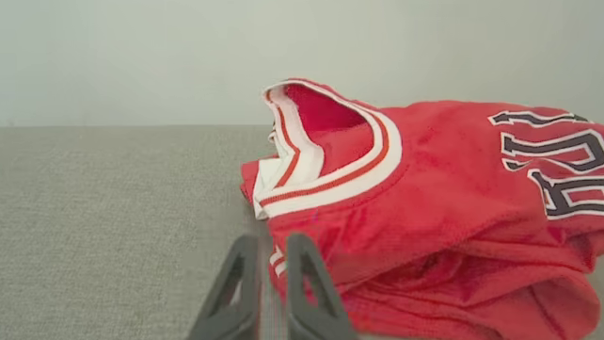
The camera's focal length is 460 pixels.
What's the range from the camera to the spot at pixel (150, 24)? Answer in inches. 23 in
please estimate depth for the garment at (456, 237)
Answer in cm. 21 cm
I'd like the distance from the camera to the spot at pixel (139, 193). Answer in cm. 33 cm
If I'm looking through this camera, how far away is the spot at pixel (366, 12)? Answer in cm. 60 cm
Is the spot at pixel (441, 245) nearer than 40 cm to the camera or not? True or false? true
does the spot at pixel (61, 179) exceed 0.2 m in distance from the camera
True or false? true
